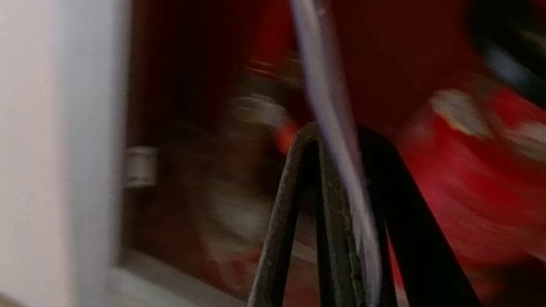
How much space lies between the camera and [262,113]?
367 millimetres

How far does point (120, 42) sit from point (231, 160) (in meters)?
0.162

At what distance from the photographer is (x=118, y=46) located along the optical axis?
283 millimetres

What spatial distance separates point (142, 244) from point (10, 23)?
0.335m

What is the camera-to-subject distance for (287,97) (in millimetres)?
360

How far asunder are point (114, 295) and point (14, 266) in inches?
27.18

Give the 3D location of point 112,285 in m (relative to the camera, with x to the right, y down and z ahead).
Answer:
(-0.120, 0.098, 0.458)

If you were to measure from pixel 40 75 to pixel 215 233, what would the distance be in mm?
336

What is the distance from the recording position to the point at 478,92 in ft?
1.040

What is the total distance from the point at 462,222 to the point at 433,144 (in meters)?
0.046

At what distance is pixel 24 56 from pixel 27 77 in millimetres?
32

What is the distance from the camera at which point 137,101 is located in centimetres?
32.0

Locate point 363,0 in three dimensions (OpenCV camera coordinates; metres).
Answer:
(0.058, -0.098, 0.386)

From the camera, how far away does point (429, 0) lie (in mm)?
373

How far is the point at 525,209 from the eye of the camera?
31.1 cm

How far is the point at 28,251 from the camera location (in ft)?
3.302

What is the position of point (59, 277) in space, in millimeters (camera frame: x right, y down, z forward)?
(-359, 208, 1030)

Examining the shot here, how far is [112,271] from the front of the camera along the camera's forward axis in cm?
44.0
